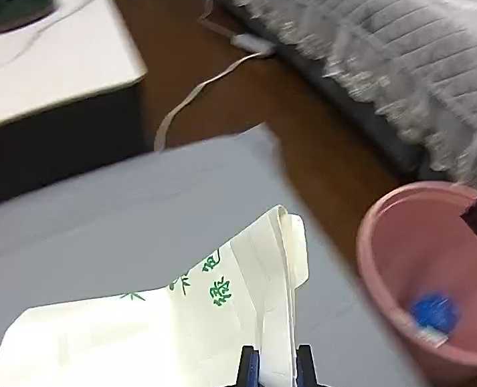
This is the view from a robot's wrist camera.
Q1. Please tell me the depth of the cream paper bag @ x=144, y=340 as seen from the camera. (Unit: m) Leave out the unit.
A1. 0.156

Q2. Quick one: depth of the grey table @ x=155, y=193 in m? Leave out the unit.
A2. 0.418

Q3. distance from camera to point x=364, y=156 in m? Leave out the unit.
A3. 0.962

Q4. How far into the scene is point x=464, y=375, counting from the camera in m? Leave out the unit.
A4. 0.344

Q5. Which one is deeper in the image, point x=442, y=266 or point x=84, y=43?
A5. point x=442, y=266

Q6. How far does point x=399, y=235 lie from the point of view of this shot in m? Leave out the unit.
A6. 0.517

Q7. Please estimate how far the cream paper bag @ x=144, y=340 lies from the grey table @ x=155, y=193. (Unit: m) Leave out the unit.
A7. 0.273

